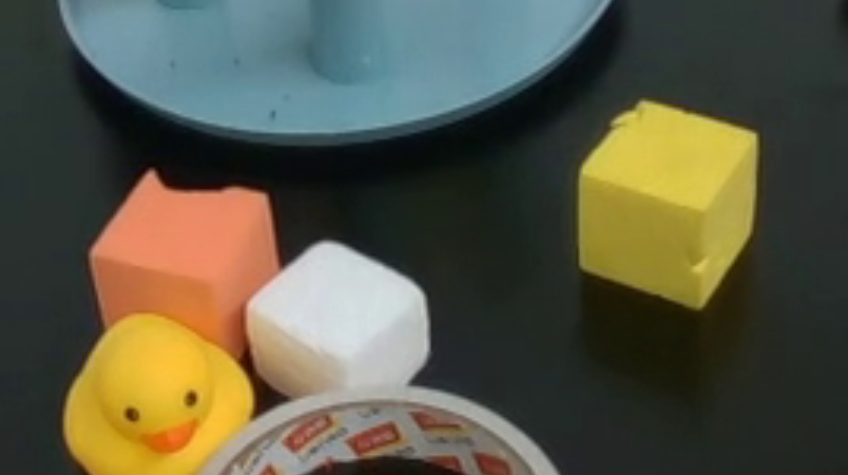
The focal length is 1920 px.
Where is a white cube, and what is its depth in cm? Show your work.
Position in the image: (336, 321)
Edge pixels: (247, 327), (426, 305)
Span in pixels = sqrt((426 - 247)^2 + (327 - 305)^2) = 180 px
Real span: about 4.6 cm
Depth = focal length * real span / span in pixels = 1920 * 4.6 / 180 = 49.1 cm
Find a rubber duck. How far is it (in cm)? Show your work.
Position in the image: (162, 397)
Edge pixels: (90, 355), (207, 457)
Span in pixels = sqrt((207 - 90)^2 + (457 - 355)^2) = 155 px
Real span: about 4.0 cm
Depth = focal length * real span / span in pixels = 1920 * 4.0 / 155 = 49.5 cm
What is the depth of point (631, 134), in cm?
51.6
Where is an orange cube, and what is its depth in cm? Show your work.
Position in the image: (175, 254)
Edge pixels: (99, 238), (266, 278)
Span in pixels = sqrt((266 - 99)^2 + (278 - 238)^2) = 172 px
Real span: about 4.5 cm
Depth = focal length * real span / span in pixels = 1920 * 4.5 / 172 = 50.2 cm
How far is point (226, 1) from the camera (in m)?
0.654
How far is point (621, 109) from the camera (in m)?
0.592
